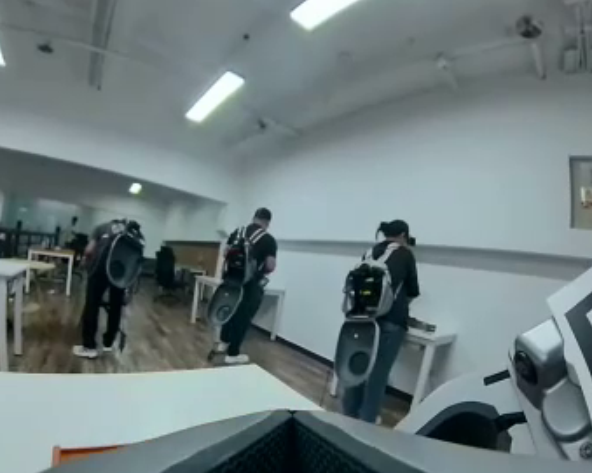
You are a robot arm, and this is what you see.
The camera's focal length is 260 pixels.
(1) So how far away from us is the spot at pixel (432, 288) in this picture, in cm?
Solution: 214 cm
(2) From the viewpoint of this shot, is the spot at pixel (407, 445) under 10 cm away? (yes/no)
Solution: Yes
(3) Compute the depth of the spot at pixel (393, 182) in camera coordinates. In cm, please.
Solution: 262 cm
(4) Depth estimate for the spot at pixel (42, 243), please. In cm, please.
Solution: 345 cm
